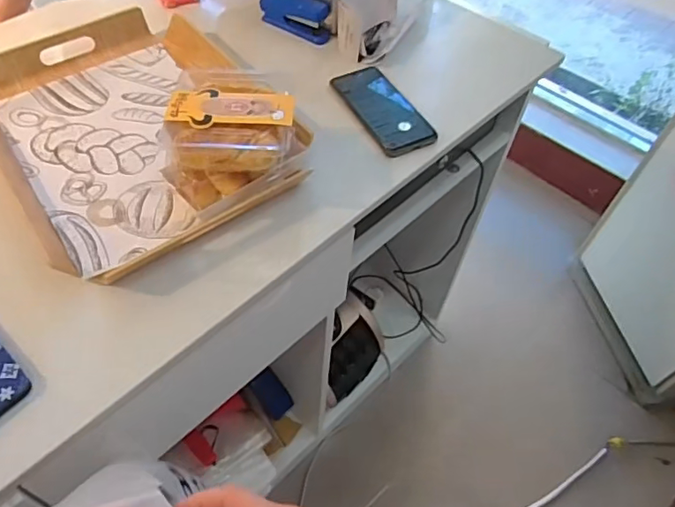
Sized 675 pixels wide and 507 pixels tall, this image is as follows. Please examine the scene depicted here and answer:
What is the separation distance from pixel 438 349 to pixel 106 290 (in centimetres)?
104.8

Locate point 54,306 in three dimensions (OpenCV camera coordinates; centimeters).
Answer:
(-28.3, 5.3, 51.9)

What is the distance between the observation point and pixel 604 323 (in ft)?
5.095

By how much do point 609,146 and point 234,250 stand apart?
154.8cm

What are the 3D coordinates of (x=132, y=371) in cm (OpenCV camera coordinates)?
(-19.6, 11.3, 50.2)

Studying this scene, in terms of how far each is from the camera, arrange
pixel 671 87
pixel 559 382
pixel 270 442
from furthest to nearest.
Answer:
1. pixel 671 87
2. pixel 559 382
3. pixel 270 442

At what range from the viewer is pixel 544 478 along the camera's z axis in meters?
1.338

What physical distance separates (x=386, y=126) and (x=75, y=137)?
40.4cm

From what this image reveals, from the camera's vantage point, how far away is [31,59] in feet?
2.392

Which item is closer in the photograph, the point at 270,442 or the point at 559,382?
the point at 270,442

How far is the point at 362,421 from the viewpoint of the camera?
4.918 feet

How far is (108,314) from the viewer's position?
1.717 feet

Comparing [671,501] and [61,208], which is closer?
[61,208]

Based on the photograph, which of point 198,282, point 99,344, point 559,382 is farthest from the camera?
point 559,382

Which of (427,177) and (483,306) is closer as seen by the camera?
(427,177)

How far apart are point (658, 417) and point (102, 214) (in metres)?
1.428

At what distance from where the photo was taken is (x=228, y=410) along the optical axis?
1.180 m

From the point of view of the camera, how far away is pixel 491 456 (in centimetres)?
137.3

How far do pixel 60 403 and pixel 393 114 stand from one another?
1.711ft

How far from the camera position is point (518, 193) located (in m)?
1.729

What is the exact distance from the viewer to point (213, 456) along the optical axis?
3.563 ft

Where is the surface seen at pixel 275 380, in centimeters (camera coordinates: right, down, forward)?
(-14.0, 28.4, 120.2)

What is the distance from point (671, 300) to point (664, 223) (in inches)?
7.03
